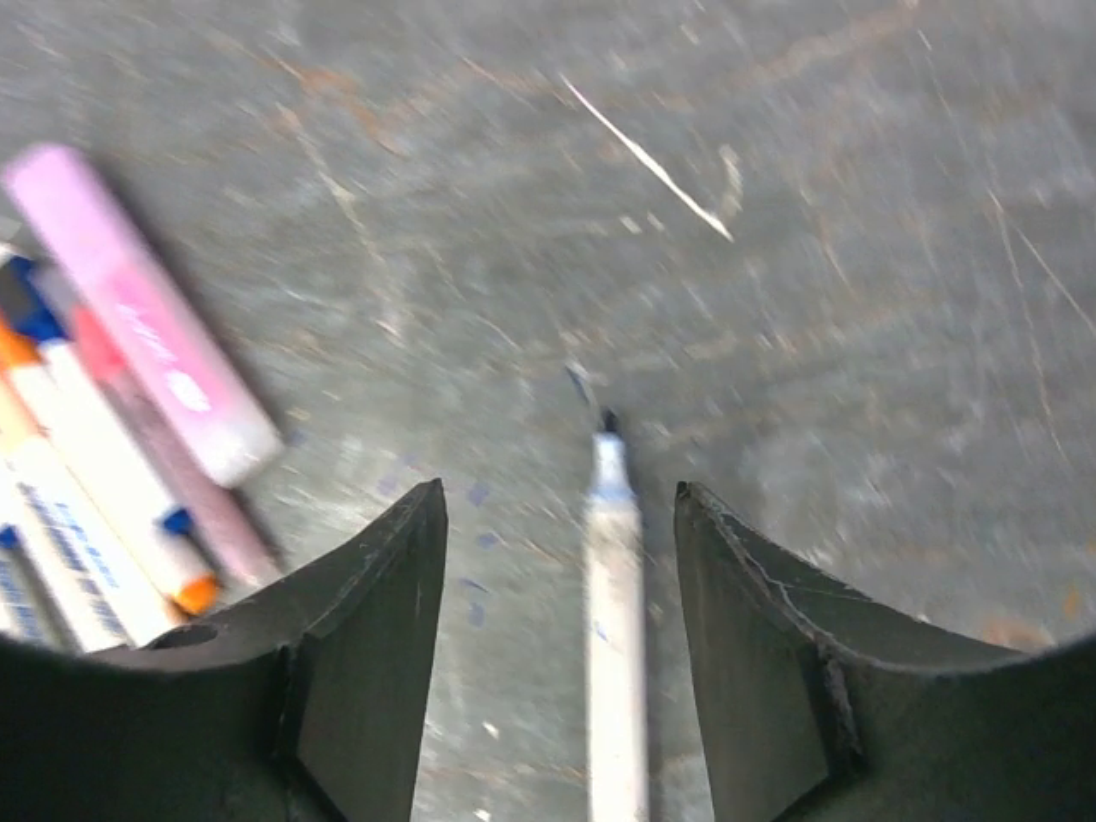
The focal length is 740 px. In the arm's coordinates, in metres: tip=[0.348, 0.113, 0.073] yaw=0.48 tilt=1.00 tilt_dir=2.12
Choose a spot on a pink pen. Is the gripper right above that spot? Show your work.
Pink pen: at (79, 223)
Going straight down, the gripper lands at: (583, 495)
Error right in the picture ≈ -0.150 m
Error up in the picture ≈ 0.079 m
Picture right, in the arm's axes = (cos(yaw), sin(yaw)) = (cos(0.48), sin(0.48)) = (0.887, 0.462)
Picture up, in the arm's axes = (-sin(yaw), cos(yaw)) = (-0.462, 0.887)
Move = error right · picture right + error up · picture up = -0.150 · (0.887, 0.462) + 0.079 · (-0.462, 0.887) = (-0.170, 0.001) m
Target = tip + move = (0.348, 0.113) + (-0.170, 0.001) = (0.178, 0.114) m
Length of the move = √((-0.170)² + 0.001²) = 0.170 m
Lined up (within 0.02 m)? 0.170 ≥ 0.02, so no
